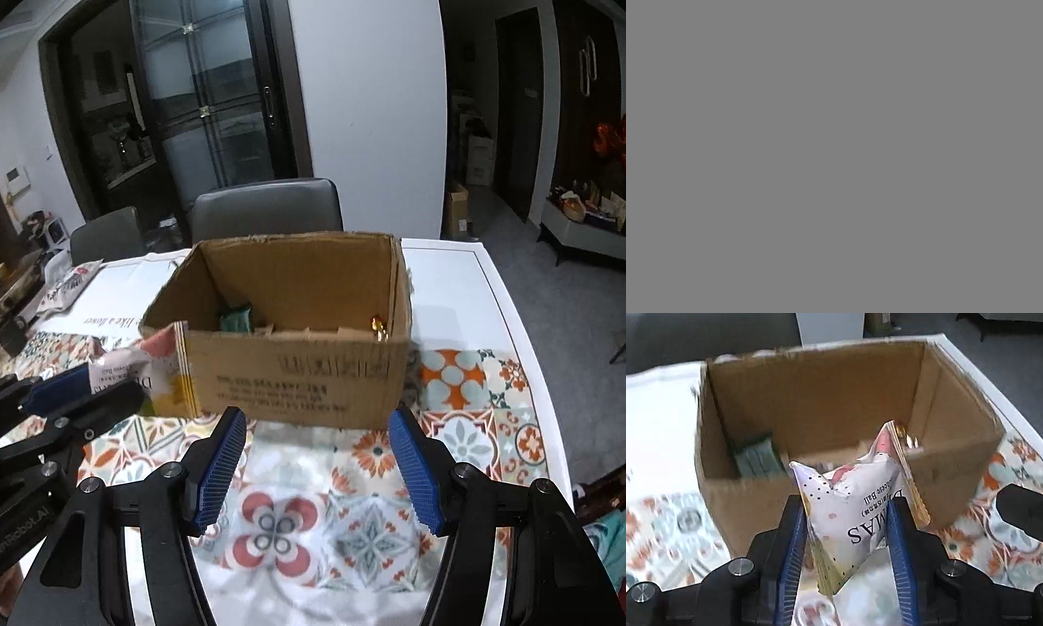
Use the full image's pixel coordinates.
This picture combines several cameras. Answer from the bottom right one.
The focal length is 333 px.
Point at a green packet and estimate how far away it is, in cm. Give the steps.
Position in the image: (756, 457)
Opposite edges: (740, 473), (777, 455)
Apparent size = √((777 - 740)² + (473 - 455)²) = 41 px
Actual size ≈ 4.3 cm
Depth = focal length × actual size / apparent size = 333 × 4.3 / 41 = 34.9 cm
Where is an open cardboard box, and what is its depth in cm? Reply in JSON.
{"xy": [840, 401], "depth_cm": 35.9}
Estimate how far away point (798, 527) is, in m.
0.105
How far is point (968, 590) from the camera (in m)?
0.069
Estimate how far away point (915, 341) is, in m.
0.332
